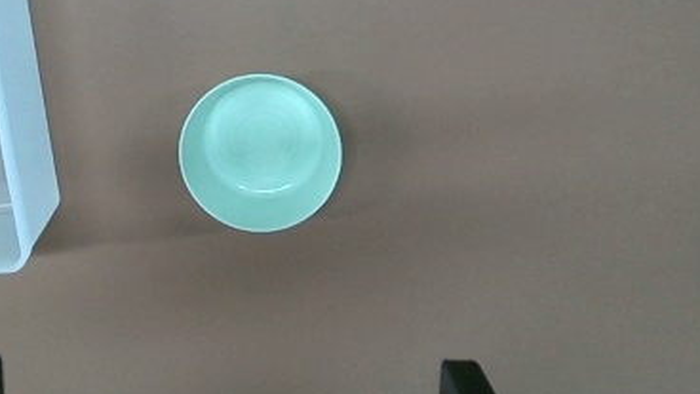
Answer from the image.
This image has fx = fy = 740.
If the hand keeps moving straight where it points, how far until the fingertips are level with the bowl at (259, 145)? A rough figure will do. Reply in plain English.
The approach-axis offset between the TCP and the bowl at (259, 145) is 42 centimeters.
